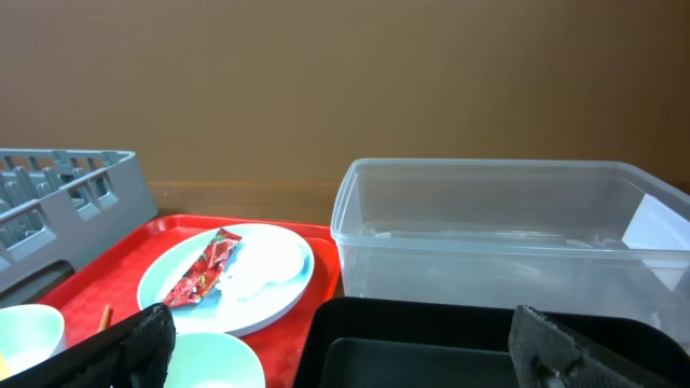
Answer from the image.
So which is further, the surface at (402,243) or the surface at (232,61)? The surface at (232,61).
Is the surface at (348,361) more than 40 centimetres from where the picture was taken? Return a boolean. False
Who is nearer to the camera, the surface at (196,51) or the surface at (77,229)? The surface at (77,229).
